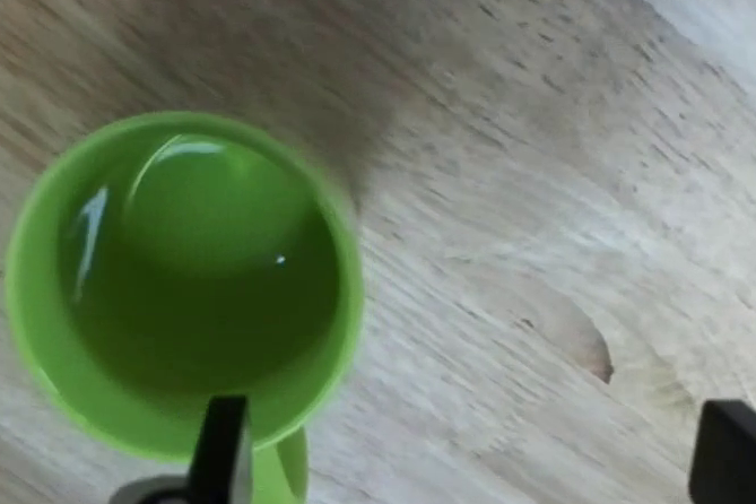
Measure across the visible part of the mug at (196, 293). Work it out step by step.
Physical size ≈ 8.3 cm
Edge pixels: (24, 205), (346, 370)
Size in the image = √((346 - 24)² + (370 - 205)²) = 362 px
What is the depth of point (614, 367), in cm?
29.7
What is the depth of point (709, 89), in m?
0.267
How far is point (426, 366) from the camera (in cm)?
29.9
